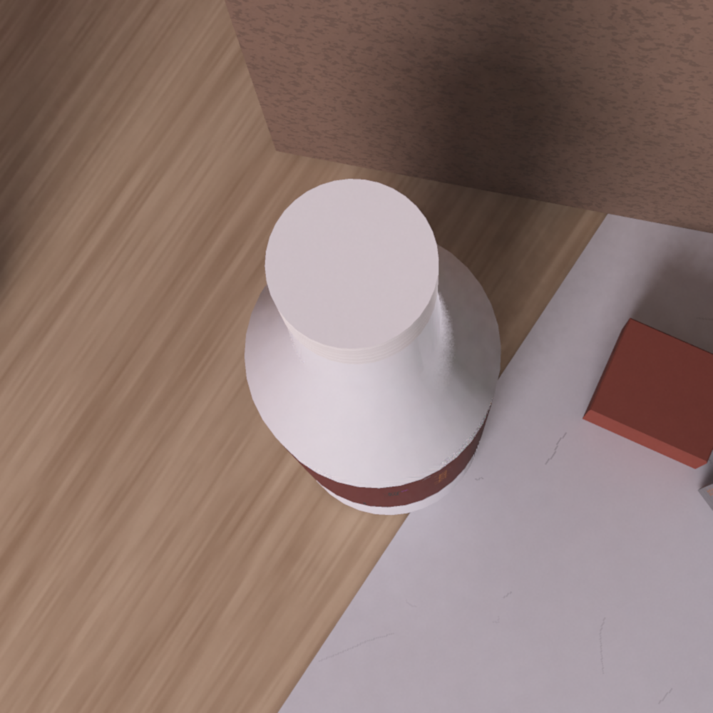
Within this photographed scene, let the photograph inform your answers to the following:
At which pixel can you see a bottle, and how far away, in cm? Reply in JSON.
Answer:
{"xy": [371, 349], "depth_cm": 25.8}

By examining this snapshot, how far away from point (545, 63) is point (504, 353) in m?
0.136

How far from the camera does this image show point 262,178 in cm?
50.2

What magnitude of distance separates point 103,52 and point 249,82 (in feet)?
0.169

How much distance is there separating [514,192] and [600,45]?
139 mm

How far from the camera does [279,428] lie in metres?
0.342

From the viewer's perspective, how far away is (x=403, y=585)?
477mm

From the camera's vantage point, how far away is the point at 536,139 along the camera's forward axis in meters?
0.433

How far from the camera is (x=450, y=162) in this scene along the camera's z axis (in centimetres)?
47.4

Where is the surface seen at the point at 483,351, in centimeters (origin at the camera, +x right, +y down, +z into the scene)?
(2.9, -0.1, 33.6)

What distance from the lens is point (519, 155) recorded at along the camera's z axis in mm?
452

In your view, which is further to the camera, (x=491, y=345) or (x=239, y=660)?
(x=239, y=660)

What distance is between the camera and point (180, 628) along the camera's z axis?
0.480 m

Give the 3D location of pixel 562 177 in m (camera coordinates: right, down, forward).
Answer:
(0.064, -0.055, 0.465)

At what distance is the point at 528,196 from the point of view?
1.618 feet

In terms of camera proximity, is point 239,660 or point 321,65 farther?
point 239,660

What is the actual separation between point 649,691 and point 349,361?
0.796 feet
